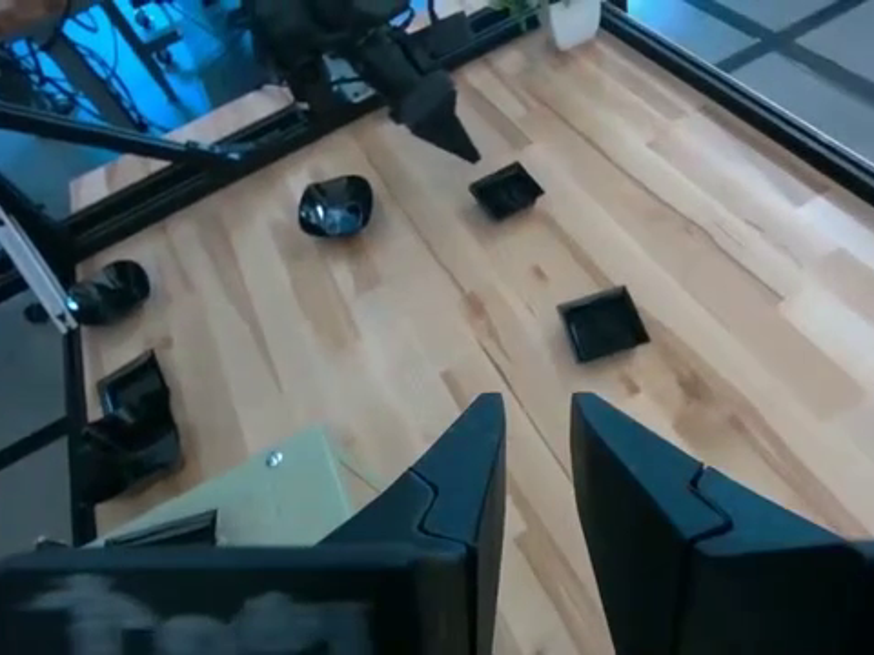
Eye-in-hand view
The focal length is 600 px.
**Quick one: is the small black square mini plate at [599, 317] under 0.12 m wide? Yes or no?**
Yes

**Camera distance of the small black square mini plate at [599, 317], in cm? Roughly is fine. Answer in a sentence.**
The small black square mini plate at [599, 317] appears at a camera distance of 51 cm.

